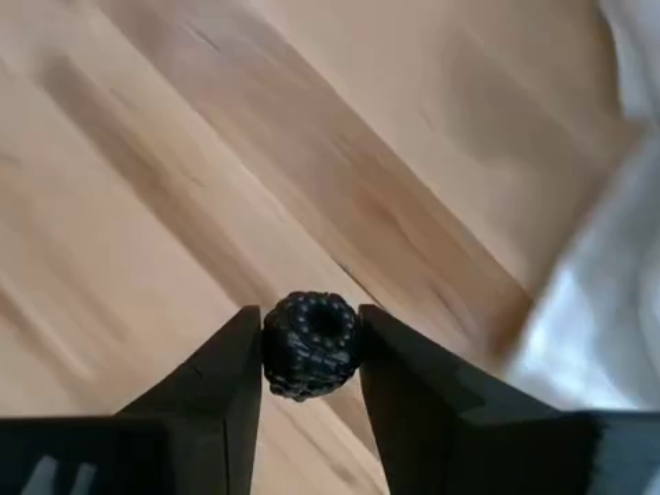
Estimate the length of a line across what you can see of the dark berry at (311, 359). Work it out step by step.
Actual size ~ 2.2 cm
Edge pixels: (311, 292), (311, 398)
Apparent size = 398 - 292 = 106 px
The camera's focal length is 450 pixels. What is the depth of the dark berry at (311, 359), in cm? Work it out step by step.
Depth = focal length * actual size / apparent size = 450 * 2.2 / 106 = 9.3 cm
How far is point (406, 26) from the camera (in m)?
0.152
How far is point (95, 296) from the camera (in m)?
0.202
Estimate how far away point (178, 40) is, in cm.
17.3
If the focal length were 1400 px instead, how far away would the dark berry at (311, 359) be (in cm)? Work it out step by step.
Depth = focal length * actual size / apparent size = 1400 * 2.2 / 106 = 29.1 cm
